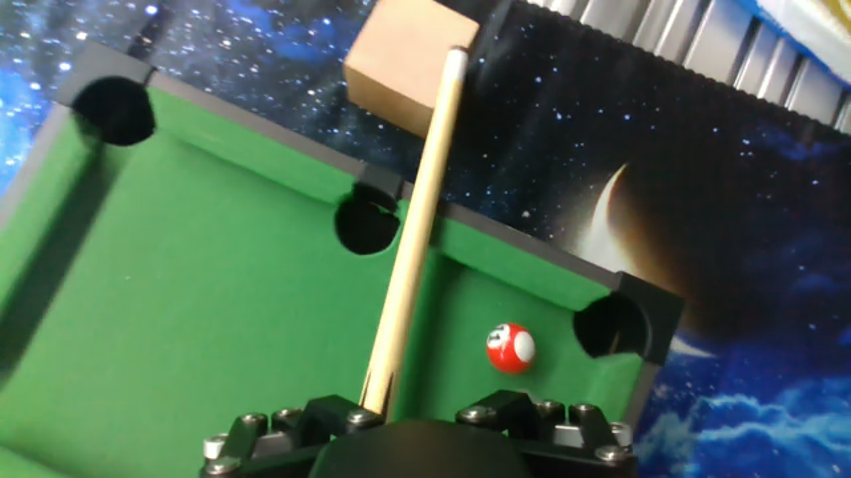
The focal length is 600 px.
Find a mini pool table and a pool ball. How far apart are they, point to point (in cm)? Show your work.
Mini pool table: at (200, 306), depth ≈ 31.7 cm
Pool ball: at (512, 348), depth ≈ 30.1 cm
Offset across the image ≈ 16.4 cm
Depth offset = 31.7 - 30.1 = 1.6 cm
Total distance = sqrt(offset across the image^2 + depth offset^2) = sqrt(16.4^2 + 1.6^2) = 16.5 cm
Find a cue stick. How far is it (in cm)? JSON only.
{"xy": [415, 227], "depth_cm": 30.3}
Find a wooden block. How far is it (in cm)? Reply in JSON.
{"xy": [408, 49], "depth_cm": 34.2}
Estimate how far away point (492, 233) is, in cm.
31.6
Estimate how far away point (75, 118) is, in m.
0.311
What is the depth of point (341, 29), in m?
0.402
